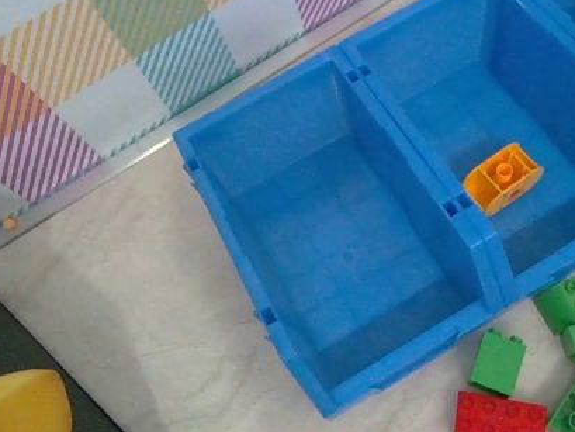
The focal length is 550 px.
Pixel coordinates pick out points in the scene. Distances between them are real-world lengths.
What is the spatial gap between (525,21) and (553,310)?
9.19 inches

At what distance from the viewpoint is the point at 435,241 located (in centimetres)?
43.5

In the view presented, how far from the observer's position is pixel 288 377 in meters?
0.461

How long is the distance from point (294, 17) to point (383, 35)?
18.0 centimetres

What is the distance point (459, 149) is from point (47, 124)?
0.391 m

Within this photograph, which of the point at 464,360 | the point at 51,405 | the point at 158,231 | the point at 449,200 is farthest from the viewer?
the point at 158,231

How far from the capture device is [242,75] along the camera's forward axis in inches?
24.47

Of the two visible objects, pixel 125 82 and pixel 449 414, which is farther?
pixel 125 82

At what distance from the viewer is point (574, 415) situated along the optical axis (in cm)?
38.7

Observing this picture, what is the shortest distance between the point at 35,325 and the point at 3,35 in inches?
10.15

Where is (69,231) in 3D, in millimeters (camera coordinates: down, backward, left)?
(15, -567, 214)

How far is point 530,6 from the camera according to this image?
41.8 centimetres

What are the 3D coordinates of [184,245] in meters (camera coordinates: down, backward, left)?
(0.027, -0.532, 0.095)

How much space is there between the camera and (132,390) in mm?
488

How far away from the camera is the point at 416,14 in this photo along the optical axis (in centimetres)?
44.2

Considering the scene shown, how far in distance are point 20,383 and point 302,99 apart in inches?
15.69

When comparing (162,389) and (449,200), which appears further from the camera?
(162,389)

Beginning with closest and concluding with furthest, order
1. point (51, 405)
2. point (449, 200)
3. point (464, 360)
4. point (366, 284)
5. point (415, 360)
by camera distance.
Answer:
point (51, 405)
point (449, 200)
point (415, 360)
point (464, 360)
point (366, 284)

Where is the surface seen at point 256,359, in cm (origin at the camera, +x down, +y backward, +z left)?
(12.0, -47.4, 2.5)

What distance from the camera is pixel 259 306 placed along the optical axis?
1.227 feet

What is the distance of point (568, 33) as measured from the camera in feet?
1.315

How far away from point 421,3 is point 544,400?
330 mm

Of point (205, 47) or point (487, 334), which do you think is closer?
point (487, 334)
